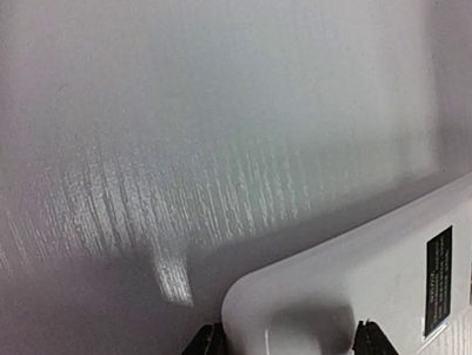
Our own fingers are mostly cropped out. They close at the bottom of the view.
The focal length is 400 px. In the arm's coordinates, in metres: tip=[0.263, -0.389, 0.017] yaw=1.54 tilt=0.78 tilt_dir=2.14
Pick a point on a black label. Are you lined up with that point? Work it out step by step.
Black label: pixel (439, 244)
Spot straight below the gripper: (288, 344)
Gap right in the picture: about 0.057 m
Gap up in the picture: about 0.017 m
Picture right, in the arm's axes = (cos(yaw), sin(yaw)) = (cos(1.54), sin(1.54)) = (0.031, 1.000)
Picture up, in the arm's axes = (-sin(yaw), cos(yaw)) = (-1.000, 0.031)
Move = gap right * picture right + gap up * picture up = 0.057 * (0.031, 1.000) + 0.017 * (-1.000, 0.031) = (-0.015, 0.058) m
Goal = tip + move = (0.263, -0.389) + (-0.015, 0.058) = (0.248, -0.331) m
Length of the move = sqrt((-0.015)^2 + 0.058^2) = 0.060 m
Lined up (within 0.02 m)? 0.060 >= 0.02, so no
